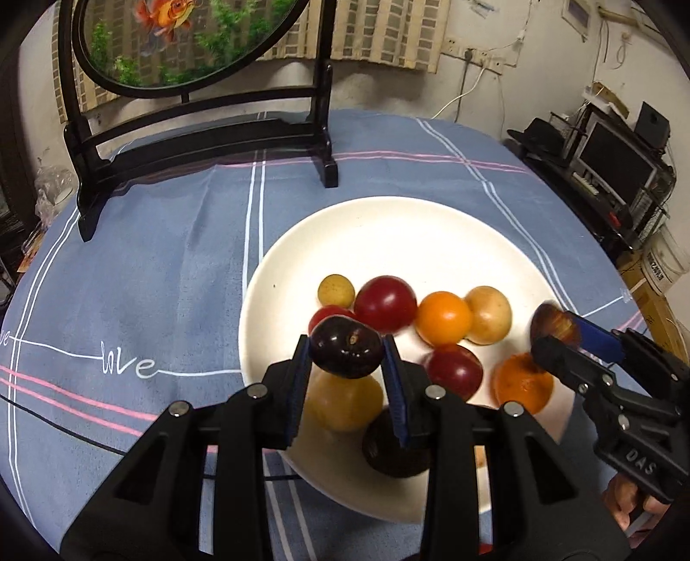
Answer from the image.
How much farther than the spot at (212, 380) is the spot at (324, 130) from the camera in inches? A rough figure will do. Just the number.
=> 6
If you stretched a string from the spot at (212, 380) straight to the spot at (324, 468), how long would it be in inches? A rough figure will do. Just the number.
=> 4
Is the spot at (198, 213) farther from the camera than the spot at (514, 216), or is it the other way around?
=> spot at (514, 216)
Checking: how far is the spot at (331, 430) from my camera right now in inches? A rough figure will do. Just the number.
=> 5
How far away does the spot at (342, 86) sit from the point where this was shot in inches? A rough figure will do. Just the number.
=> 31
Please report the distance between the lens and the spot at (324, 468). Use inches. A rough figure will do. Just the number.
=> 4
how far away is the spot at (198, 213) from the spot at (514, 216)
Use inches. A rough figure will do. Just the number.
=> 15
